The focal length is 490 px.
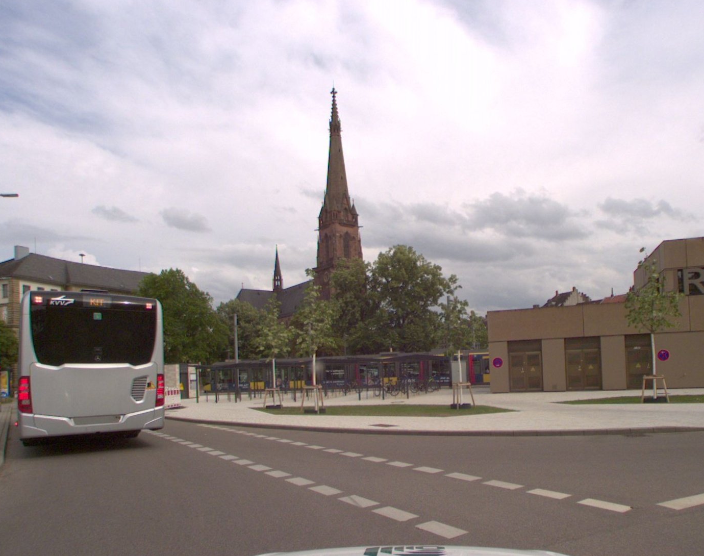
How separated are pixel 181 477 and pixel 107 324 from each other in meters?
4.33

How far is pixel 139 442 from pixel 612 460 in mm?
10080

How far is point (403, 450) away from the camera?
8.58 metres

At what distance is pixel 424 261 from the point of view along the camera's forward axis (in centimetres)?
7480

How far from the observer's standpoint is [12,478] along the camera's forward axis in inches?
295

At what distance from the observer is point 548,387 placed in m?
25.2

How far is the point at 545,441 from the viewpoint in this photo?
906cm

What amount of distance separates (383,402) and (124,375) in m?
18.0

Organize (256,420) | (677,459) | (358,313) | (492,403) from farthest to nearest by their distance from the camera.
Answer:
(358,313)
(492,403)
(256,420)
(677,459)

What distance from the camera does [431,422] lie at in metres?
13.3

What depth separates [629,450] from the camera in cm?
758

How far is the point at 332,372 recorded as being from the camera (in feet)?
130

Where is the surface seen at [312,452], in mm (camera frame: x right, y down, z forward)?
(-715, 3182, 8865)

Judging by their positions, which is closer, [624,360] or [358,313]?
[624,360]

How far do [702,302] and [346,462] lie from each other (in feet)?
77.1

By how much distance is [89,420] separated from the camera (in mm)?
9762

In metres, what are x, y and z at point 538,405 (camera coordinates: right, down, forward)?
(7.28, 4.88, 18.16)

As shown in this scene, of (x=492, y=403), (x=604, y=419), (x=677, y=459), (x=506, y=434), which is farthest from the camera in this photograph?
(x=492, y=403)

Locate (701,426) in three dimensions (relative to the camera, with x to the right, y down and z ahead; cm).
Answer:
(775, 319, 992)

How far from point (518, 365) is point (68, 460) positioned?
73.8 feet

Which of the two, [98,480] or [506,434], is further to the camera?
[506,434]

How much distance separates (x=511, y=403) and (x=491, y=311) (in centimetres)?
710

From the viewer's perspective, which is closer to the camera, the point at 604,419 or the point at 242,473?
the point at 242,473
